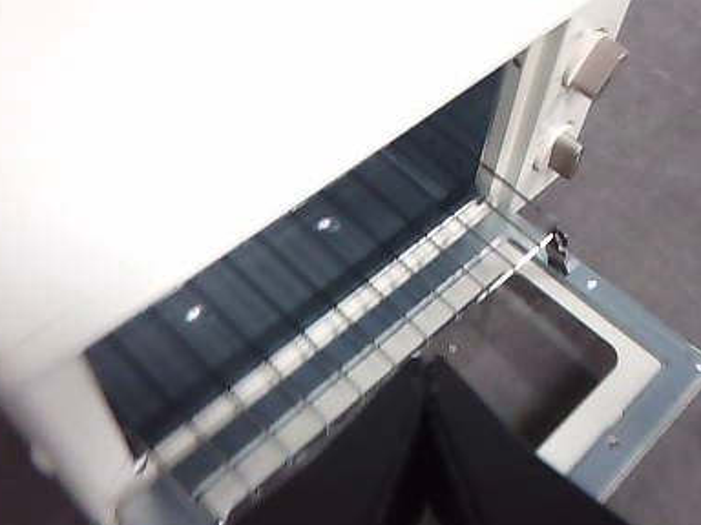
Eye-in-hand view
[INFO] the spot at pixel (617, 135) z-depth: 25 inches
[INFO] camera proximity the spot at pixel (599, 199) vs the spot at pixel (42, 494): the spot at pixel (42, 494)
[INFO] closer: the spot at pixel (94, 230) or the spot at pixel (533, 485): the spot at pixel (533, 485)
